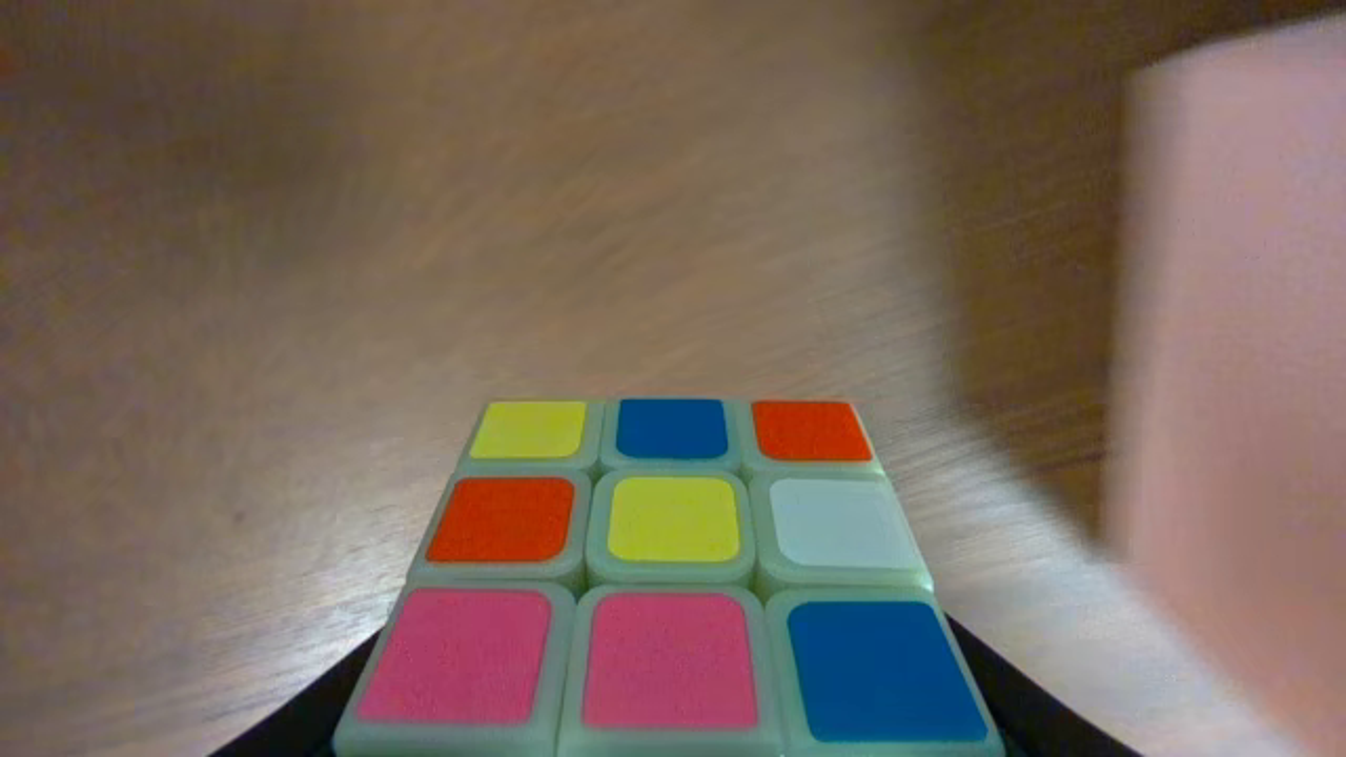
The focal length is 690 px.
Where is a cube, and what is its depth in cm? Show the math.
Position in the image: (669, 680)
Opposite edges: (568, 671), (772, 671)
Span in the image = 772 - 568 = 204 px
Physical span ~ 1.8 cm
Depth = focal length * physical span / span in the image = 690 * 1.8 / 204 = 6.1 cm
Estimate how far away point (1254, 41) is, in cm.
19.4
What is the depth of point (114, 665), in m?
0.244
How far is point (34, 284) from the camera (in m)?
0.190
